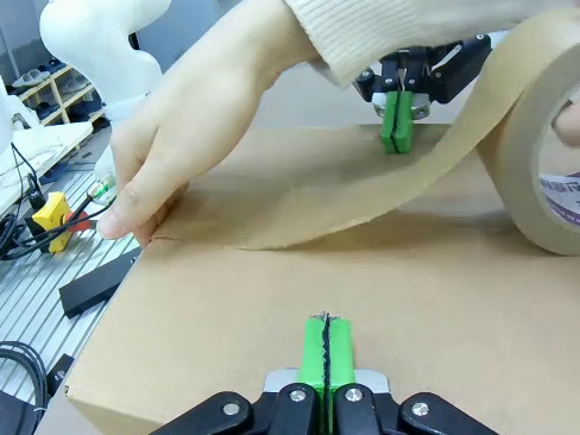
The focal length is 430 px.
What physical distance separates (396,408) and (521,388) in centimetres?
6.7

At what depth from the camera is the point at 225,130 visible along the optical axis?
20.4 centimetres

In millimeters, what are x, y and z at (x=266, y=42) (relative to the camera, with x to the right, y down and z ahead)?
(-12, -86, 201)

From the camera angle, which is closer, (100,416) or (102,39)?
(100,416)

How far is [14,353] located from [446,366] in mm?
543

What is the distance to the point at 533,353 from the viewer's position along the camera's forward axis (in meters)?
0.142

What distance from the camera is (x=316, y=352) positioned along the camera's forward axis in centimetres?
12.5

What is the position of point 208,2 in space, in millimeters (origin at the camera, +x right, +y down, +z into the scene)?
(-714, -1855, 3378)

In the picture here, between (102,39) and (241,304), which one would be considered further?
(102,39)

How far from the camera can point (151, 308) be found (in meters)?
0.196

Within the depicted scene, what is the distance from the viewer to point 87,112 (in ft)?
10.150

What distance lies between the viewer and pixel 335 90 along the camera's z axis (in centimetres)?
66.1

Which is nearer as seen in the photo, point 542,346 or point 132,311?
point 542,346

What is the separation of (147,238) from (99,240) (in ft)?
1.643

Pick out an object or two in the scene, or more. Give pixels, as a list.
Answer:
- tape roll [571, 156]

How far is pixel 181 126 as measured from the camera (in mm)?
203

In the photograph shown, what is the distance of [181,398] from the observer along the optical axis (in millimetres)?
156

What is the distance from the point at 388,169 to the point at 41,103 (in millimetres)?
3156
